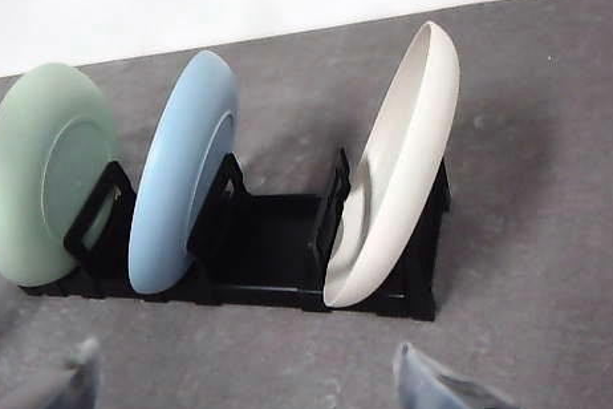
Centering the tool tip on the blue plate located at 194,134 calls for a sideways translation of 3.7 cm left.
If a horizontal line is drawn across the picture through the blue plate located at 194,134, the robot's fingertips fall below it.
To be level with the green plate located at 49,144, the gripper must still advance 37.1 cm.
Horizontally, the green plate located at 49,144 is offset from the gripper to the left.
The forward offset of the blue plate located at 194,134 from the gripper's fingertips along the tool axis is 28.3 cm.
